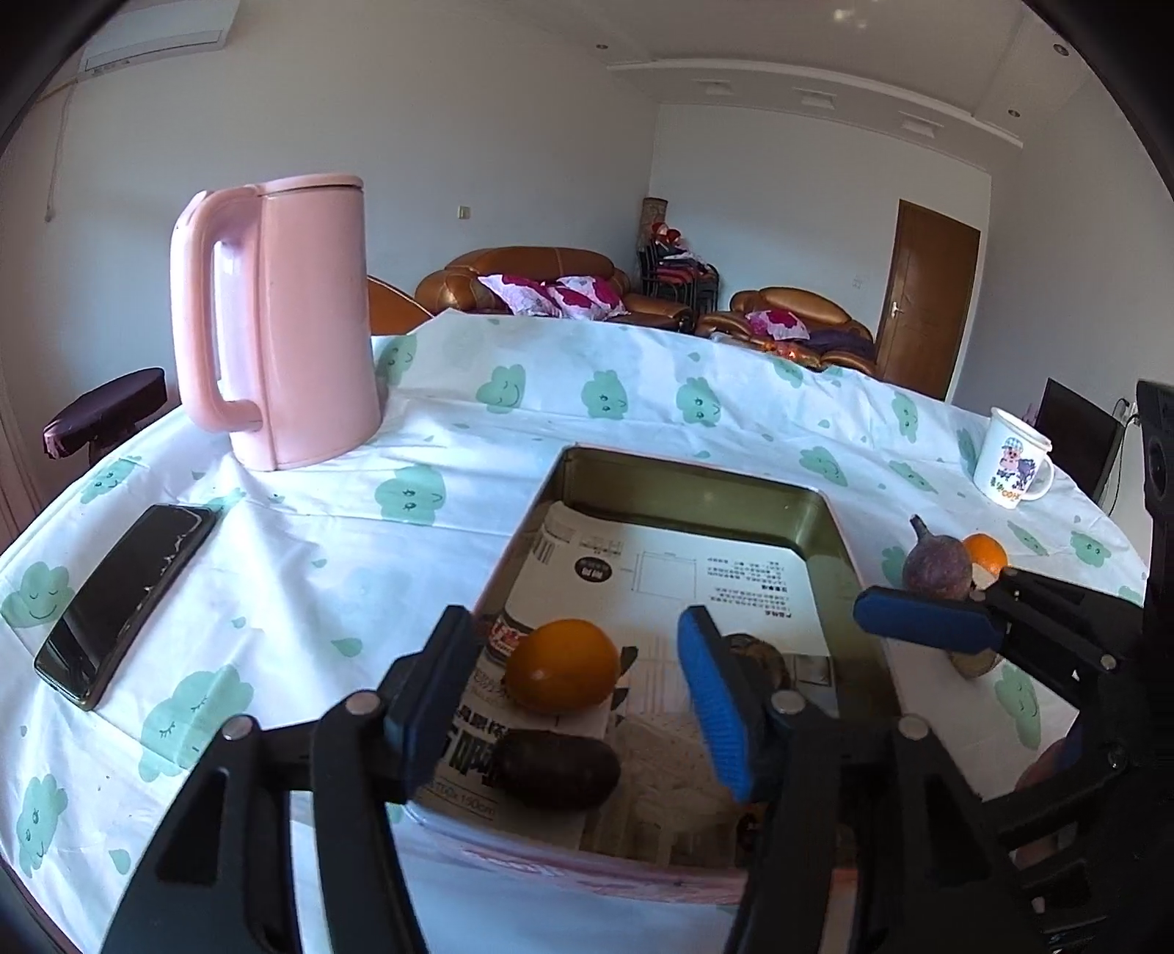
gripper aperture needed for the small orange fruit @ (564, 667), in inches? A grasp on the small orange fruit @ (564, 667) requires a jaw opening of about 1.5 inches.
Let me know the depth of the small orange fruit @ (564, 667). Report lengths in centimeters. Measured from the camera, the small orange fruit @ (564, 667) is 14.1 centimeters away.
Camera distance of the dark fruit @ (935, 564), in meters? The distance from the camera to the dark fruit @ (935, 564) is 0.190 meters.
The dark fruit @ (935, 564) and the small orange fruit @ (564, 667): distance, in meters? The distance from the dark fruit @ (935, 564) to the small orange fruit @ (564, 667) is 0.213 meters.
